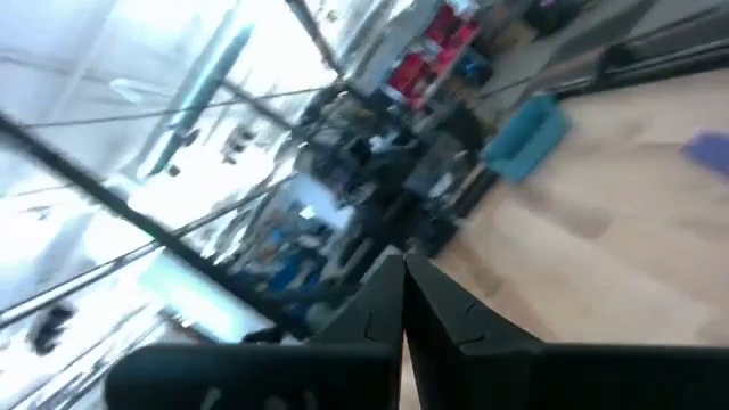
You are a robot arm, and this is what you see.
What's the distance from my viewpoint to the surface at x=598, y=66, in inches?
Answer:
23.2
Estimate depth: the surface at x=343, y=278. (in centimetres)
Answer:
121.0
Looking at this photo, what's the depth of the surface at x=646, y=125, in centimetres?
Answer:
44.0
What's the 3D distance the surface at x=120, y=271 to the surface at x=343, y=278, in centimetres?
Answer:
371.7
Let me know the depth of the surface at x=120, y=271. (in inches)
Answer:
152.1
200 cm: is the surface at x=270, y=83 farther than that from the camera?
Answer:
yes
